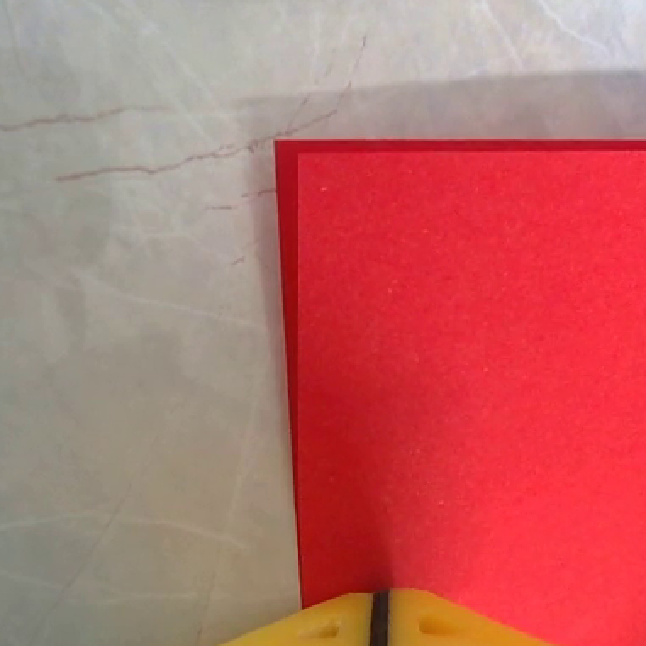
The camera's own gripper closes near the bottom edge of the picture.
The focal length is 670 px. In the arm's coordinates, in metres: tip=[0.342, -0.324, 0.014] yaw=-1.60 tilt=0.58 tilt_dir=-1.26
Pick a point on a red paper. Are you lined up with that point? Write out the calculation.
Red paper: at (540, 331)
Where the gripper would land: (373, 625)
Gap right in the image ≈ 0.024 m
Gap up in the image ≈ 0.040 m
Image right, in the arm's axes = (cos(yaw), sin(yaw)) = (cos(-1.60), sin(-1.60)) = (-0.029, -1.000)
Image up, in the arm's axes = (-sin(yaw), cos(yaw)) = (1.000, -0.029)
Move = gap right × image right + gap up × image up = 0.024 × (-0.029, -1.000) + 0.040 × (1.000, -0.029) = (0.039, -0.025) m
Goal = tip + move = (0.342, -0.324) + (0.039, -0.025) = (0.381, -0.349) m
Distance to move = √(0.039² + (-0.025)²) = 0.046 m
Lined up (within 0.02 m)? 0.046 ≥ 0.02, so no
